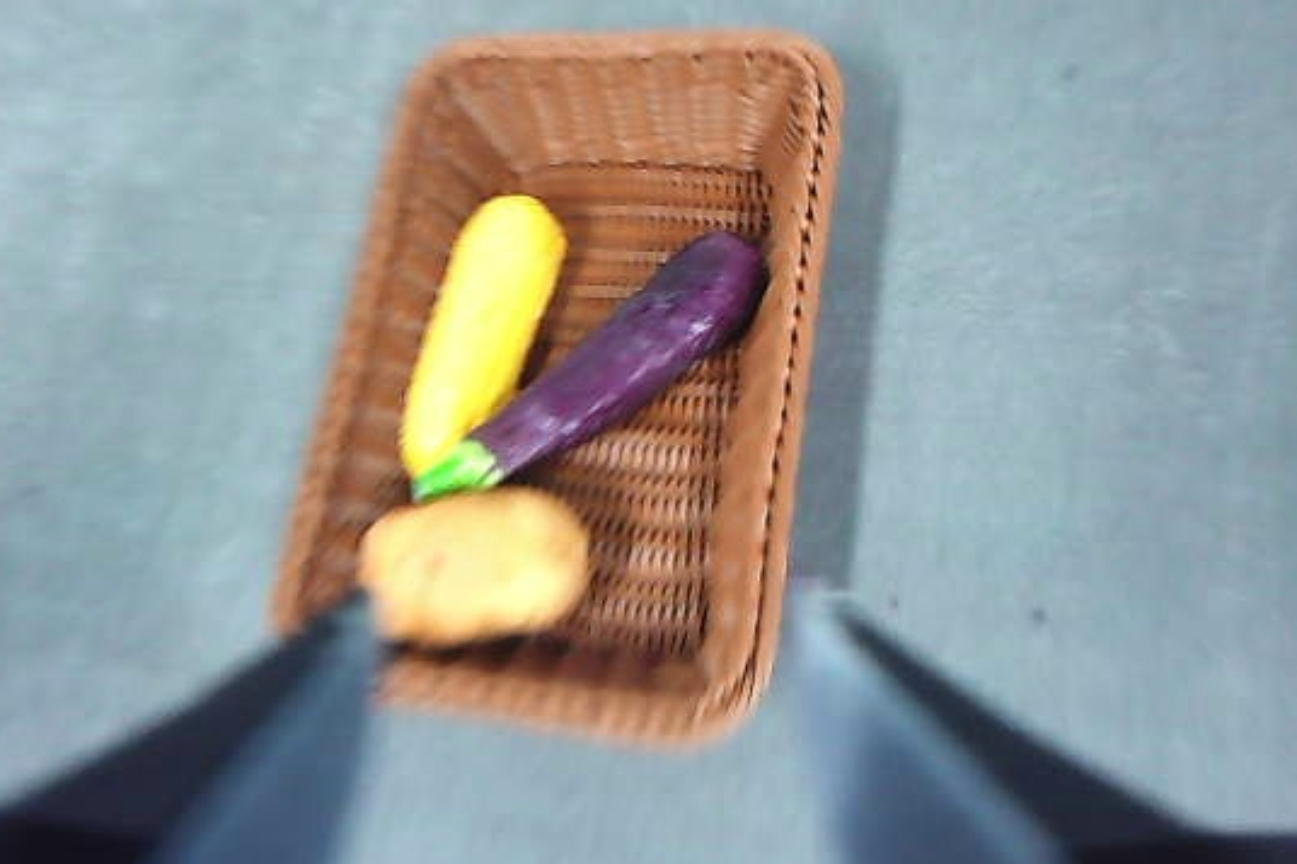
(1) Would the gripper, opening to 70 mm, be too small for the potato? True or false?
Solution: False
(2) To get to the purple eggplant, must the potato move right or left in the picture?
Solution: right
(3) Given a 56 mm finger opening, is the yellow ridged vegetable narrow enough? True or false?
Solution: True
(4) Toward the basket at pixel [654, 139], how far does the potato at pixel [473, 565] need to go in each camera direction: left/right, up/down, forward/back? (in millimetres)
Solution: 71 right / 181 up / 100 forward
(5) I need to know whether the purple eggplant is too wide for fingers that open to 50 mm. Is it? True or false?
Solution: False
